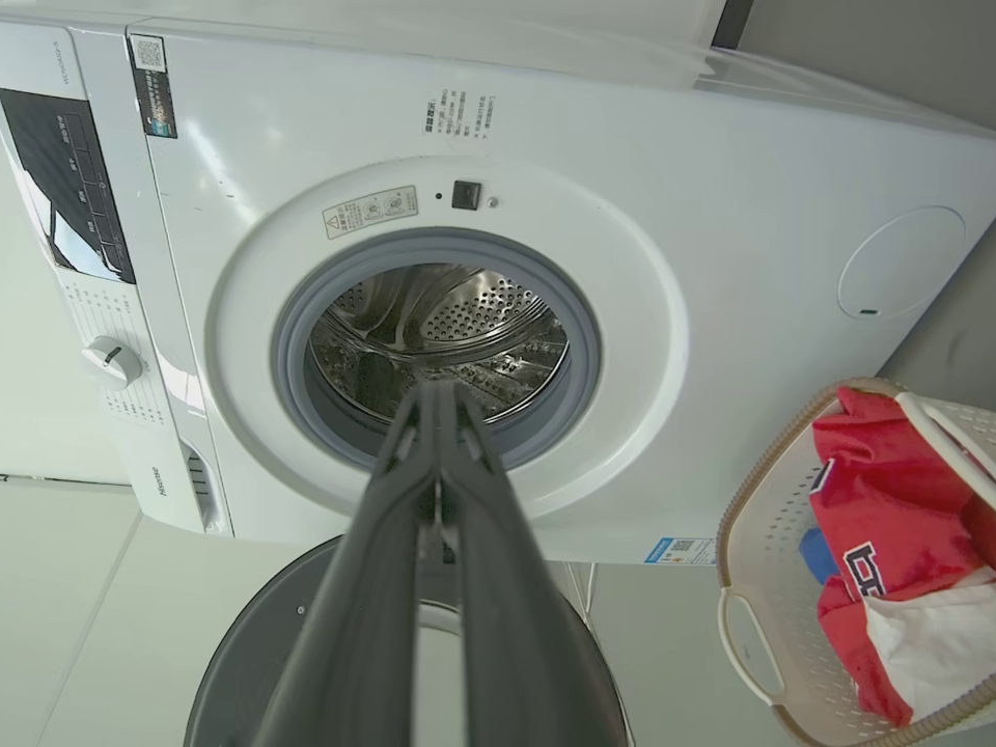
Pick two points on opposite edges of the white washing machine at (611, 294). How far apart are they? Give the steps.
Physical size ~ 80.6 cm
Endpoints: (47, 258), (919, 314)
Size in pixels = sqrt((919 - 47)**2 + (314 - 258)**2) = 874 px
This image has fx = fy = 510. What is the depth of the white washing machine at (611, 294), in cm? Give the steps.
Depth = focal length * physical size / size in pixels = 510 * 80.6 / 874 = 47.0 cm
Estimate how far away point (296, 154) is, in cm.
38.0
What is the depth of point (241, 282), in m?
0.466
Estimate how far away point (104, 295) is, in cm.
47.5
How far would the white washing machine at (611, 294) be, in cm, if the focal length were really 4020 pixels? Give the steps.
Depth = focal length * physical size / size in pixels = 4020 * 80.6 / 874 = 370.7 cm
